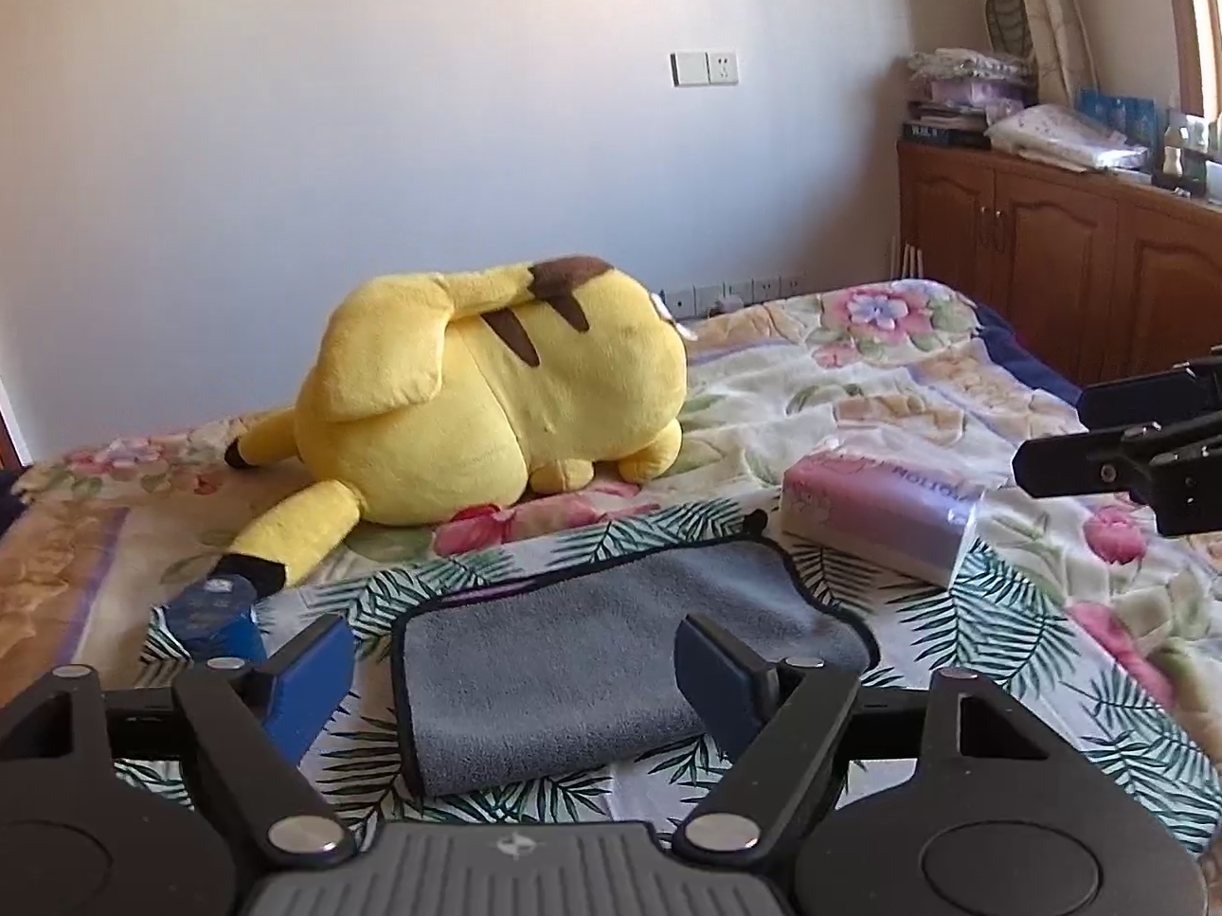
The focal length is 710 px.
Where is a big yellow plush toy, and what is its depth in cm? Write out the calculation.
Pixel: (446, 395)
Opposite edges: (395, 277), (464, 508)
Size in pixels = √((464 − 395)² + (508 − 277)²) = 241 px
True size ≈ 22.3 cm
Distance = focal length × true size / size in pixels = 710 × 22.3 / 241 = 65.7 cm
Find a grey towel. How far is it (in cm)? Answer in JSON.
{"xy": [547, 677], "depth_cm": 43.0}
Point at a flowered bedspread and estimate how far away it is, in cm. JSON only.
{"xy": [1062, 592], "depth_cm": 44.2}
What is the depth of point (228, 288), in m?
1.526
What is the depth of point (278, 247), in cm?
150.7
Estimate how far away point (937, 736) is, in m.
0.072
